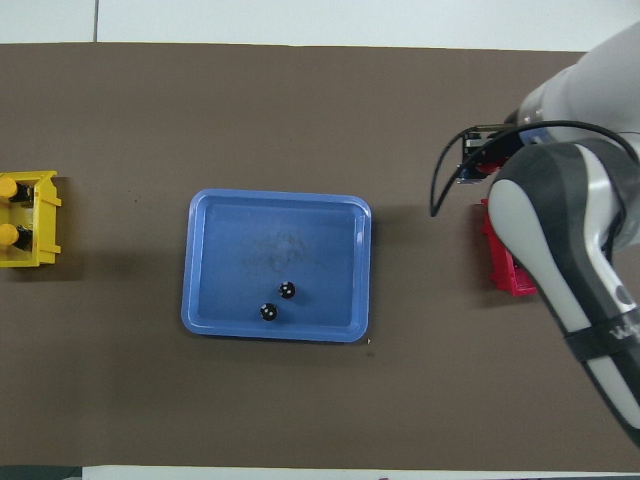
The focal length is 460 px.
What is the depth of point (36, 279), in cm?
84.7
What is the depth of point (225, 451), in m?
0.81
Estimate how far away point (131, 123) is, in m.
0.88
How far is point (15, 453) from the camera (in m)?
0.81
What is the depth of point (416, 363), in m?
0.84
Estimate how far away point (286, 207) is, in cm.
85.4
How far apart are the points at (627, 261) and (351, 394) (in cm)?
57.0
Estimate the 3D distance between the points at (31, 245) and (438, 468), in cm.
82.2
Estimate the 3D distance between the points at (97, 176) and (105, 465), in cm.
52.6
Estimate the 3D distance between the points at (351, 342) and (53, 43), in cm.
81.7
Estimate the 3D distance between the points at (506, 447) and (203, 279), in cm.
62.1
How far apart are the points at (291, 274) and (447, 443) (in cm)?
40.9
